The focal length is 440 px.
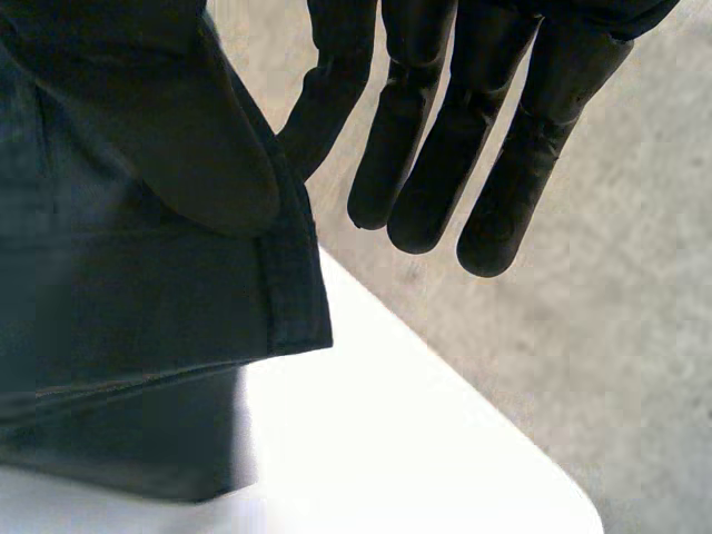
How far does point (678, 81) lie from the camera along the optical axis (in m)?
0.559

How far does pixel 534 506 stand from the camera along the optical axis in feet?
1.892

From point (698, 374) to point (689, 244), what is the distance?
17.9 centimetres

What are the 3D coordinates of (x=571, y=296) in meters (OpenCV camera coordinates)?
(0.322, 0.049, 0.642)

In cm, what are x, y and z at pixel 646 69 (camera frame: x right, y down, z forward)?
(38.7, -25.5, 57.0)

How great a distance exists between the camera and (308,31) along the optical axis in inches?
29.66

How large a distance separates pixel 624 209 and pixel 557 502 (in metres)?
0.417

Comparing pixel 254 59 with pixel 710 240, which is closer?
pixel 710 240

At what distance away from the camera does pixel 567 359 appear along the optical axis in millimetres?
654

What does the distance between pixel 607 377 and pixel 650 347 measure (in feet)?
0.233

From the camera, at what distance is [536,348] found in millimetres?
671

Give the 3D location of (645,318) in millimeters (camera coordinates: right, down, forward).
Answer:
(410, 77, 607)

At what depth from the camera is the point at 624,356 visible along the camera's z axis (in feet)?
2.044

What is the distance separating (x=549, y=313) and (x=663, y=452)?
0.248 metres

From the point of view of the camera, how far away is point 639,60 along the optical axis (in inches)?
22.53

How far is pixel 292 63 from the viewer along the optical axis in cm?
77.4

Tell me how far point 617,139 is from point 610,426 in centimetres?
41.5

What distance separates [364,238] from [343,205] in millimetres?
70

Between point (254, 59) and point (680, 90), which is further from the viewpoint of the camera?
point (254, 59)

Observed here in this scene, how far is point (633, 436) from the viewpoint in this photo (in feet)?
2.073
